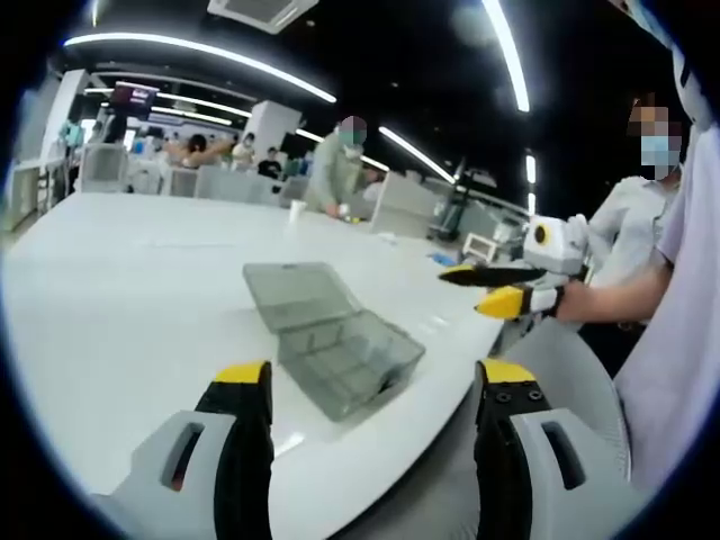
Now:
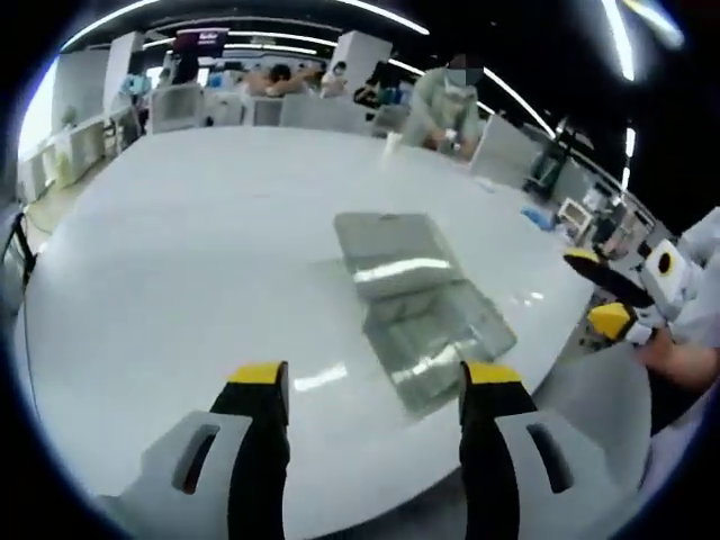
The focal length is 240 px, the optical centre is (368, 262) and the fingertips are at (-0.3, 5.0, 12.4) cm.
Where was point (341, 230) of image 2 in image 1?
[249, 277]
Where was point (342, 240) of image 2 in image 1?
[251, 285]
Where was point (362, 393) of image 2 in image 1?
[286, 414]
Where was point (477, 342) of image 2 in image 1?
[388, 359]
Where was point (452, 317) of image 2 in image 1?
[360, 343]
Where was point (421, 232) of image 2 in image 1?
[321, 276]
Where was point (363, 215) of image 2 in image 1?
[269, 265]
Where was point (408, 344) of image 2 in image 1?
[323, 370]
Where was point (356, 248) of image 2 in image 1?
[263, 291]
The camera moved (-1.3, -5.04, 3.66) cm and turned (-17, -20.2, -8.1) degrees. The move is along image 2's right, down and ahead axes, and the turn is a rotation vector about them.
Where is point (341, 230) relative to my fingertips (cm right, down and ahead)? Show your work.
Same point in image 1: (249, 277)
Lens distortion: small
Without the rotation = (249, 277) rotated by (17, 20.2, 8.1) degrees = (344, 196)
Disparity in y = 196 - 230 = -34 px
Pixels from centre = 196 - 262 = -66 px
Depth = (focal length * move down - pixels from centre * move ahead) / disparity = (240 * (-5.04) - (-66) * 3.66) / (-34) = (-1209.6 - (-241.56)) / (-34) = -968.04 / (-34) = 28.5 cm
Right of the camera = (x - centre x) * depth / focal length = (341 - 368) * 28.5 / 240 = -3.2 cm
Down from the camera = (y - centre y) * depth / focal length = (230 - 262) * 28.5 / 240 = -3.8 cm
Offset = (right, down, depth) - fingertips = (-3.2, -3.8, 28.5) - (-0.3, 5.0, 12.4) = (-2.9, -8.8, 16.1) cm
Would closing now pinch that exact spot? no
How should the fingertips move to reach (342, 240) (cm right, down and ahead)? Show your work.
Same point in image 1: (251, 285)
Lens distortion: small
Without the rotation = (251, 285) rotated by (17, 20.2, 8.1) degrees = (345, 204)
Disparity in y = 204 - 240 = -36 px
Pixels from centre = 204 - 262 = -58 px
Depth = (focal length * move down - pixels from centre * move ahead) / disparity = (240 * (-5.04) - (-58) * 3.66) / (-36) = (-1209.6 - (-212.28)) / (-36) = -997.32 / (-36) = 27.7 cm
Right of the camera = (x - centre x) * depth / focal length = (342 - 368) * 27.7 / 240 = -3.0 cm
Down from the camera = (y - centre y) * depth / focal length = (240 - 262) * 27.7 / 240 = -2.5 cm
Offset = (right, down, depth) - fingertips = (-3.0, -2.5, 27.7) - (-0.3, 5.0, 12.4) = (-2.7, -7.5, 15.3) cm
Would closing now pinch that exact spot? no
